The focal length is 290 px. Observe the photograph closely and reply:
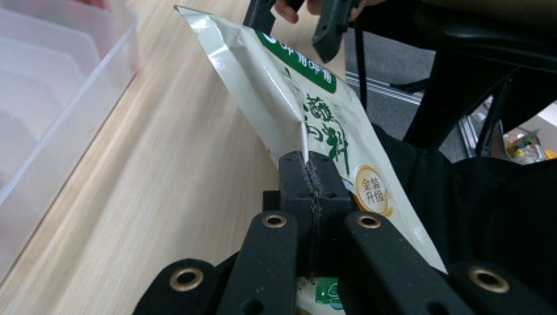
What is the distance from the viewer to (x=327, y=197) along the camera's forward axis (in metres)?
0.08

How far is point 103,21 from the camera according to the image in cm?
22.8

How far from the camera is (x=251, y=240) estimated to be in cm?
6.4

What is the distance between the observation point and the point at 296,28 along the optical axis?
35.3cm

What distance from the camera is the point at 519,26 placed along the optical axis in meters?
0.32

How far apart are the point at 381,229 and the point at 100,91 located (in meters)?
0.20

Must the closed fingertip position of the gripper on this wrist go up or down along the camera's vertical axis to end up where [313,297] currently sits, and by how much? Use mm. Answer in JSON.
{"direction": "down", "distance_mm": 36}

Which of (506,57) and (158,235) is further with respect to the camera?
(506,57)

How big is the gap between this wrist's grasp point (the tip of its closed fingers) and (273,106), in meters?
0.03

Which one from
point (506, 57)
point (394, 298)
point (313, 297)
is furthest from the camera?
point (506, 57)

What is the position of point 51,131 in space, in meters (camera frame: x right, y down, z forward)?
(-0.119, -0.014, 0.149)

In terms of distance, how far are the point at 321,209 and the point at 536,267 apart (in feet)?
0.86

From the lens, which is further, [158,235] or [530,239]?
[530,239]

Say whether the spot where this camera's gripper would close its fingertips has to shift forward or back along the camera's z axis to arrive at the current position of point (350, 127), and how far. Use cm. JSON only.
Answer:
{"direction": "forward", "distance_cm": 4.7}

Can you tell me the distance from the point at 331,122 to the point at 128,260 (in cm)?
14.3

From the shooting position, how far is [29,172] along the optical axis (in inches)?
5.45

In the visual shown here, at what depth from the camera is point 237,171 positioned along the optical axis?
0.22 m

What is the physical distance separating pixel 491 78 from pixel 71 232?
438mm

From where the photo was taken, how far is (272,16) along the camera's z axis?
21.5cm

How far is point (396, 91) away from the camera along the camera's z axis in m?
1.35

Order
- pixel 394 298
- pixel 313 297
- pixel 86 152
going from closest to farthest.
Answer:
1. pixel 394 298
2. pixel 313 297
3. pixel 86 152

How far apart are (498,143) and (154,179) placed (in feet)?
4.84

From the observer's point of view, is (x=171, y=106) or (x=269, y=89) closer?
(x=269, y=89)

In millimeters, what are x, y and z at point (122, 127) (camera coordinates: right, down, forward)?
(-120, -23, 220)

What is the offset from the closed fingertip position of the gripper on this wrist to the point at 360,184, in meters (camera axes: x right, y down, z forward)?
(0.028, 0.005, 0.018)

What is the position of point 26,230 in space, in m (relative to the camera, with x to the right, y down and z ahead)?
(-0.137, 0.040, 0.154)

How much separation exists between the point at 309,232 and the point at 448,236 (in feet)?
0.87
